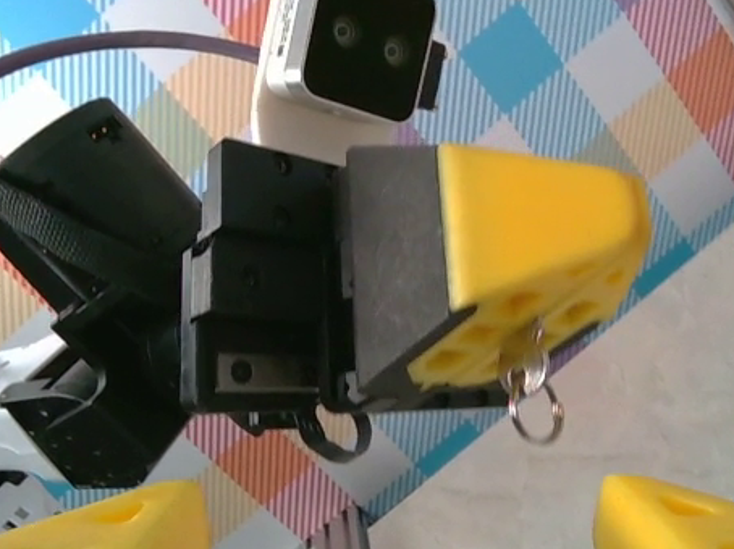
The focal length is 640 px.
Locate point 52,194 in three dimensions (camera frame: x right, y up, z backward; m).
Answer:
(-0.103, 0.026, -0.210)

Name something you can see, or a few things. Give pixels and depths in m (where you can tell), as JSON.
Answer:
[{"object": "split ring", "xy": [537, 412]}, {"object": "small metal key", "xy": [534, 354], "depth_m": 0.140}]

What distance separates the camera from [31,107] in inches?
25.92

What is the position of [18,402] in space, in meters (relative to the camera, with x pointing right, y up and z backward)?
(-0.147, -0.054, -0.272)

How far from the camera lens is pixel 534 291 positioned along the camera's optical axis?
12.5 centimetres

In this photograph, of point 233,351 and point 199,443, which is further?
point 199,443

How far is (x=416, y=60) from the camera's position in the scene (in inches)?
7.72

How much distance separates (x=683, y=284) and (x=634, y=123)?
20.0 cm

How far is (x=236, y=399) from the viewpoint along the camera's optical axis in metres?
0.159

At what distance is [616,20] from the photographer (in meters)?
0.702

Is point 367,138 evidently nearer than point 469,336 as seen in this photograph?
No

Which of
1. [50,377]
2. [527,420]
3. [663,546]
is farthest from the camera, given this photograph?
[527,420]

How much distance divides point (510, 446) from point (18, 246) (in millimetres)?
547

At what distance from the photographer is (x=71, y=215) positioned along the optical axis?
213mm

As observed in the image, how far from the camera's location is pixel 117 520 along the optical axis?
0.079 metres

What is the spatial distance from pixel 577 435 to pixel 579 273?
1.737 ft

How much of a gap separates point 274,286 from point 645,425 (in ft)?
1.609

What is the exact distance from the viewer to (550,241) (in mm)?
120
